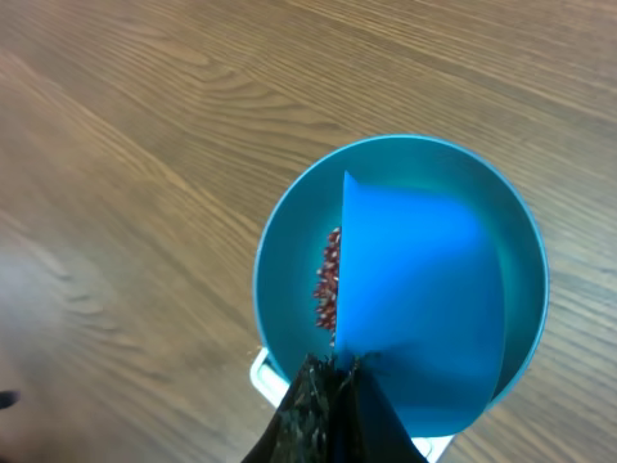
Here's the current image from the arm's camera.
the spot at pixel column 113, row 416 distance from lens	16.5 inches.
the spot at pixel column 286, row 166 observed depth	15.4 inches.
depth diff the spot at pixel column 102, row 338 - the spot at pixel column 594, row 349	7.3 inches.
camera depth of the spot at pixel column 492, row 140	12.4 inches.
